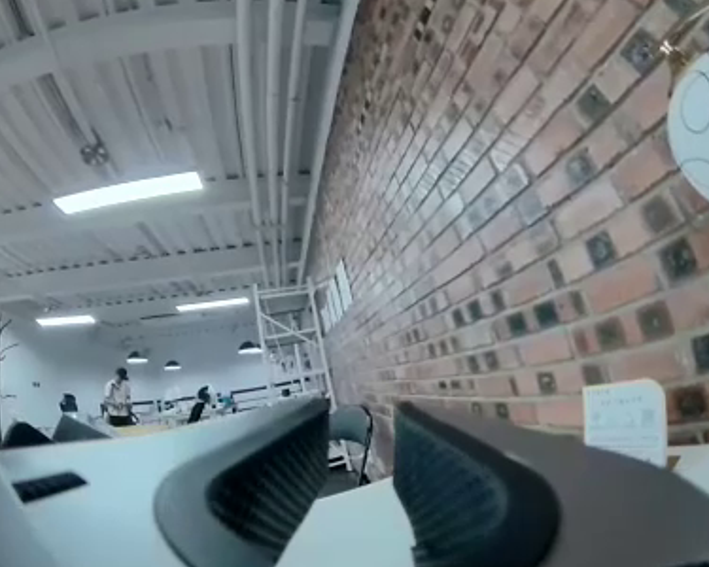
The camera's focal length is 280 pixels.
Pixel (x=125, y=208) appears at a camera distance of 2.51 metres.
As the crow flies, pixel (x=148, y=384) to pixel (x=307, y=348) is 3.51 metres.
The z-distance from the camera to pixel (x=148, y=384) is 4.44 metres.
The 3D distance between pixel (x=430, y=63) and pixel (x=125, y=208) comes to 3.25 metres.
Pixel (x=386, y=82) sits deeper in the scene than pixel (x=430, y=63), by 0.25 metres.
